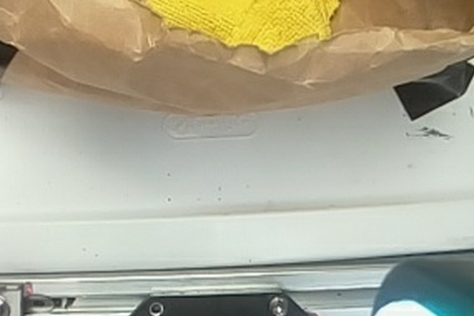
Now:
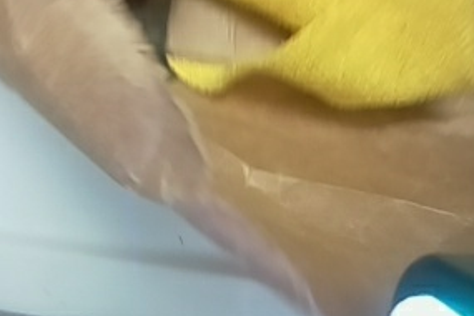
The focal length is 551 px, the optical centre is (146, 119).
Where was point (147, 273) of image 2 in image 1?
[150, 225]
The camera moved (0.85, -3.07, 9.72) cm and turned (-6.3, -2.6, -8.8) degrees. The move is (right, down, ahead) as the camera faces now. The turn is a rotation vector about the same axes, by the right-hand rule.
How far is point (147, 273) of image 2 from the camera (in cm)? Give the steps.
Match in image 1: (150, 225)
Lens distortion: small
Without the rotation = (150, 225) rotated by (6.3, 2.6, 8.8) degrees = (163, 165)
Shift in y = 165 - 273 = -108 px
Pixels from centre = 165 - 119 = 46 px
Depth = (focal length × move down - pixels from centre × move ahead) / shift = (551 × (-3.07) - 46 × 9.72) / (-108) = (-1691.57 - 447.12) / (-108) = -2138.69 / (-108) = 19.8 cm
